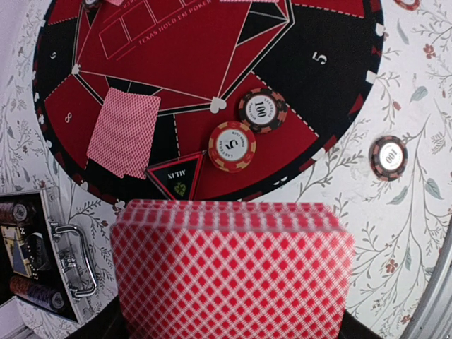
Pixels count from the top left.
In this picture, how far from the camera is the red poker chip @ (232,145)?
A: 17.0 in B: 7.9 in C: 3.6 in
B
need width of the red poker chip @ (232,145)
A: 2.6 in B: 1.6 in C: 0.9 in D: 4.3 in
B
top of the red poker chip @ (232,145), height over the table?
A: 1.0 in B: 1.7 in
A
